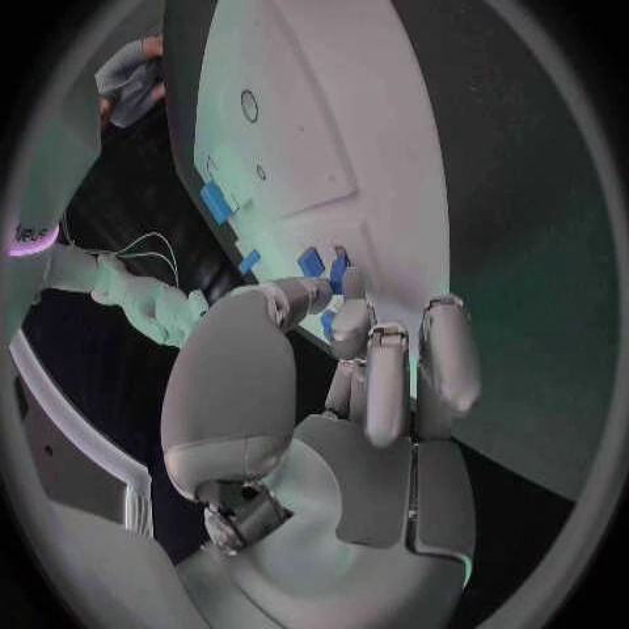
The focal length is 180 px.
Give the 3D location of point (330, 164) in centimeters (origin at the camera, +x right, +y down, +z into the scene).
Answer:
(0.8, -7.0, 9.0)

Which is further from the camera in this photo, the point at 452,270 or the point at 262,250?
the point at 262,250

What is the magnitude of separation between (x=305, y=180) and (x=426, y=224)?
81 millimetres

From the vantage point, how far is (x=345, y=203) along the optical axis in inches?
4.37

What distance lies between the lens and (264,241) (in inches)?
9.68

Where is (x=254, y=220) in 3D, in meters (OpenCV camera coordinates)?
(-0.086, -0.104, 0.228)

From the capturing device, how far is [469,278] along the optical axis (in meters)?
0.078

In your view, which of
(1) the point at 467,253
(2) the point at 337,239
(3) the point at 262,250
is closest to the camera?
(1) the point at 467,253

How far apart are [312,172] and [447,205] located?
0.082m

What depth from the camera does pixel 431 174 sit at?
0.063 m

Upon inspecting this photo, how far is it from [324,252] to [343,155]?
74 mm

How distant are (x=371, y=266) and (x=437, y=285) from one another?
0.155 feet

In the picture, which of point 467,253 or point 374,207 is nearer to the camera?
point 467,253

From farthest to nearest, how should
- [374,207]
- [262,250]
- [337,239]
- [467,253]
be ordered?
[262,250], [337,239], [374,207], [467,253]

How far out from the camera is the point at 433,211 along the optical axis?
74mm

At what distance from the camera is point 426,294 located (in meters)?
0.108

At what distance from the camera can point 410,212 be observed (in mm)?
84

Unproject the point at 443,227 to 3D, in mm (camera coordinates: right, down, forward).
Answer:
(66, -36, 74)

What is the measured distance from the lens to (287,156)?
0.347 ft

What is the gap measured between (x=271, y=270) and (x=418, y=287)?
23.7 cm

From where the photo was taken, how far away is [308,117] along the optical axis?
77 millimetres

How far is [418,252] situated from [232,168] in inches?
7.71

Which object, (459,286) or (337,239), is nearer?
(459,286)
